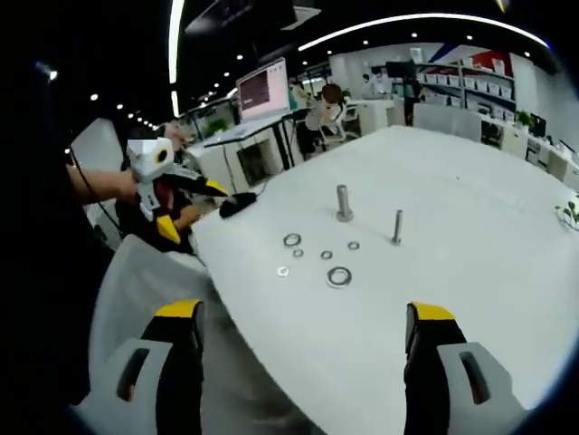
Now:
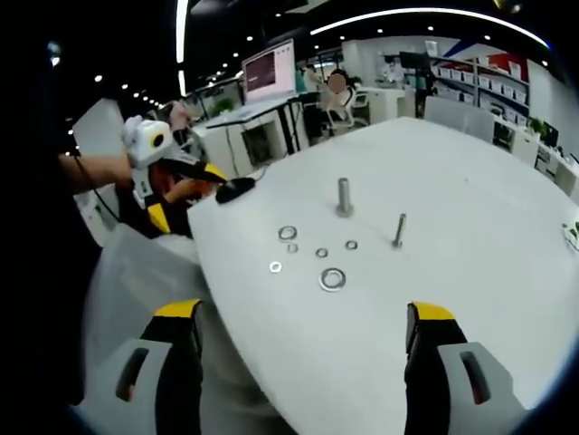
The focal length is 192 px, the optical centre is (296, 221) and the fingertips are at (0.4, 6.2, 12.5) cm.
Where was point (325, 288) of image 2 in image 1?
[332, 285]
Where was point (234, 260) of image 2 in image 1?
[243, 268]
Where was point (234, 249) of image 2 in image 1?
[242, 258]
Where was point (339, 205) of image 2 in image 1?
[339, 210]
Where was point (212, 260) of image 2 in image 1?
[221, 269]
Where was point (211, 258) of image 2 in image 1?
[220, 268]
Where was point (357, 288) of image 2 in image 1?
[362, 286]
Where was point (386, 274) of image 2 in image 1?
[388, 269]
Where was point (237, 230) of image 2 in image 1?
[243, 241]
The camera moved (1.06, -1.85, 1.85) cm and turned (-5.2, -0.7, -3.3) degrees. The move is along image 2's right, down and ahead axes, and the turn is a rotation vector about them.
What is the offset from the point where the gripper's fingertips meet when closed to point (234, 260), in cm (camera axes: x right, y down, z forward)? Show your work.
Match in image 1: (243, 268)
Lens distortion: small
Without the rotation = (243, 268) rotated by (5.2, 0.7, 3.3) degrees = (244, 247)
Shift in y = 247 - 260 = -13 px
Pixels from centre = 247 - 221 = 26 px
Depth = (focal length * move down - pixels from centre * move ahead) / shift = (192 * (-1.85) - 26 * 1.85) / (-13) = (-355.2 - 48.1) / (-13) = -403.3 / (-13) = 31.0 cm
Right of the camera ~ -10.5 cm
Down from the camera ~ 6.6 cm
Offset = (right, down, depth) - fingertips = (-10.5, 6.6, 31.0) - (0.4, 6.2, 12.5) = (-10.9, 0.4, 18.5) cm
Would closing now pinch that exact spot? no
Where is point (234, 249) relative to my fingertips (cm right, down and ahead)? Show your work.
Match in image 1: (242, 258)
Lens distortion: small
Without the rotation = (242, 258) rotated by (5.2, 0.7, 3.3) degrees = (244, 237)
Shift in y = 237 - 249 = -12 px
Pixels from centre = 237 - 221 = 16 px
Depth = (focal length * move down - pixels from centre * move ahead) / shift = (192 * (-1.85) - 16 * 1.85) / (-12) = (-355.2 - 29.6) / (-12) = -384.8 / (-12) = 32.1 cm
Right of the camera ~ -10.8 cm
Down from the camera ~ 4.9 cm
Offset = (right, down, depth) - fingertips = (-10.8, 4.9, 32.1) - (0.4, 6.2, 12.5) = (-11.2, -1.3, 19.6) cm
Would closing now pinch that exact spot? no
